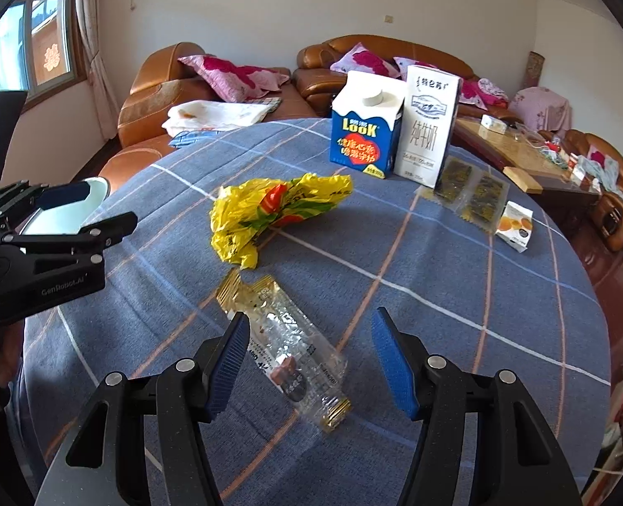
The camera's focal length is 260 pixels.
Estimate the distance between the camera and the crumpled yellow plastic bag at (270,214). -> 18.1 cm.
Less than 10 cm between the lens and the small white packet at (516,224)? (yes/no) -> No.
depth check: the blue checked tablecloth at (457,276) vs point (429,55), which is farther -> Point (429,55).
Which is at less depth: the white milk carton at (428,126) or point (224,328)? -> Point (224,328).
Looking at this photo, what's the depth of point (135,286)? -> 16.4 cm.
